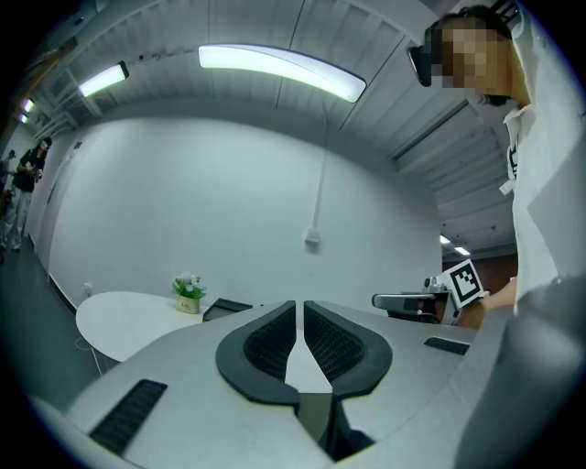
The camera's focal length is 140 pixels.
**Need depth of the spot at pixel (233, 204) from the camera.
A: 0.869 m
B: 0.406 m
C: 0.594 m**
A: 0.869 m

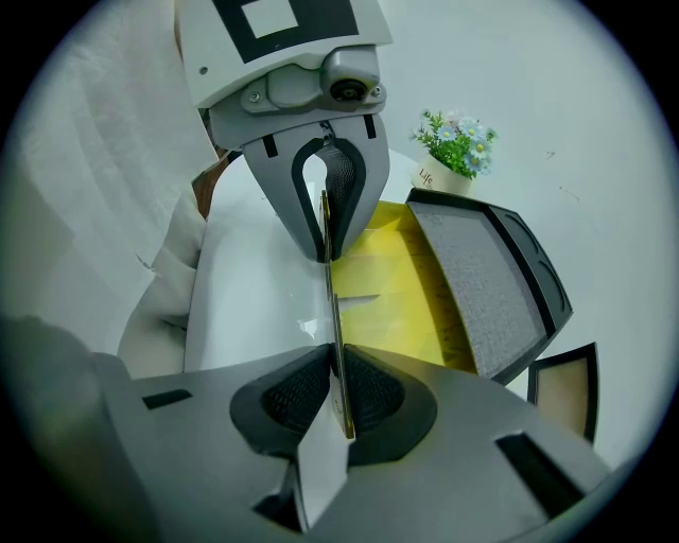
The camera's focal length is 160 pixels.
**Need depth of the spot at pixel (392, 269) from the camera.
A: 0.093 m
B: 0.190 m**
B: 0.190 m

